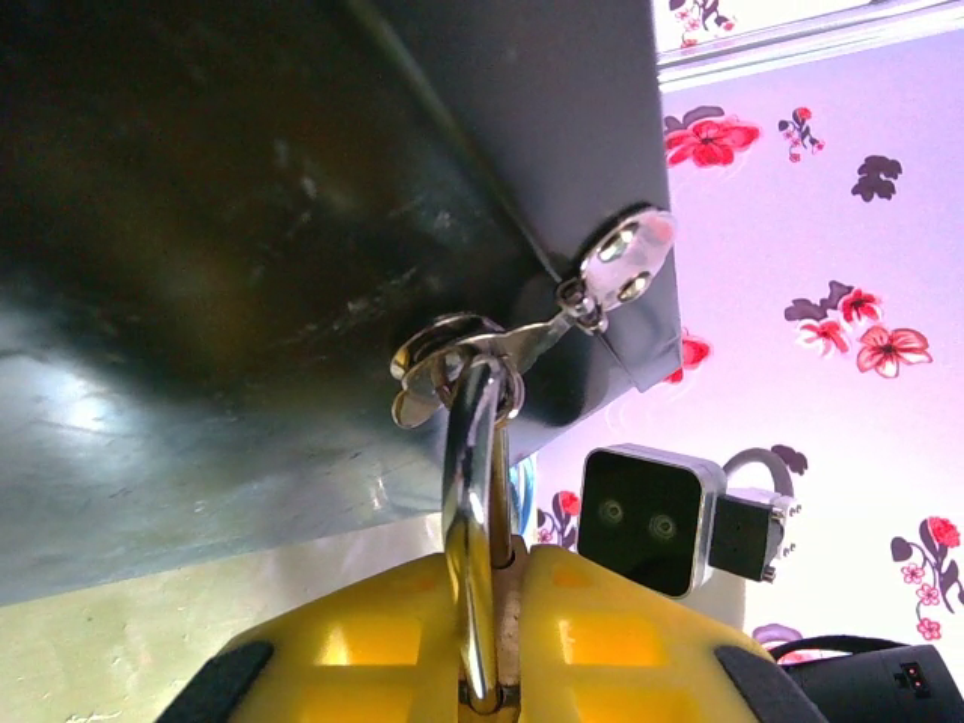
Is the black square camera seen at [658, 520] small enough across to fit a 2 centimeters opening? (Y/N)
N.
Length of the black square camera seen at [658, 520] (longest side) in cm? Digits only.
6.5
